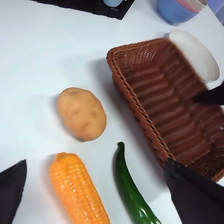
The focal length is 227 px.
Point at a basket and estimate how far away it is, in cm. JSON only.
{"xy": [173, 100], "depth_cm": 50.9}
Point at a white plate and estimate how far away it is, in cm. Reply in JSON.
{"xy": [195, 52], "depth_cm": 74.9}
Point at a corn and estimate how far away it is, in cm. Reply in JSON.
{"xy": [80, 198], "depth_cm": 28.1}
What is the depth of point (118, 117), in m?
0.447
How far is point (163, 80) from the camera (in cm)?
52.8
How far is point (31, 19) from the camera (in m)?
0.473
